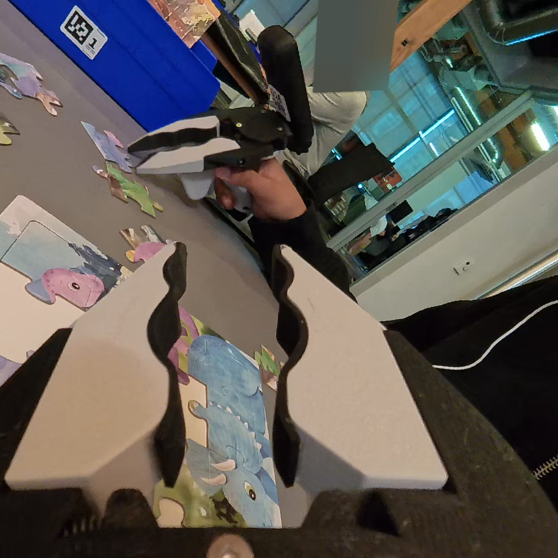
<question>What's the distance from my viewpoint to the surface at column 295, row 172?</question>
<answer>Approximately 189.6 cm.</answer>
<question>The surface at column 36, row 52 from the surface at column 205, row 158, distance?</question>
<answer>~18.9 cm</answer>
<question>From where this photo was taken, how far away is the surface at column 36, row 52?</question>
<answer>36.0 cm, roughly.</answer>
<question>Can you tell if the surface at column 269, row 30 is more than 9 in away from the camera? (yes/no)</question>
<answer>yes</answer>
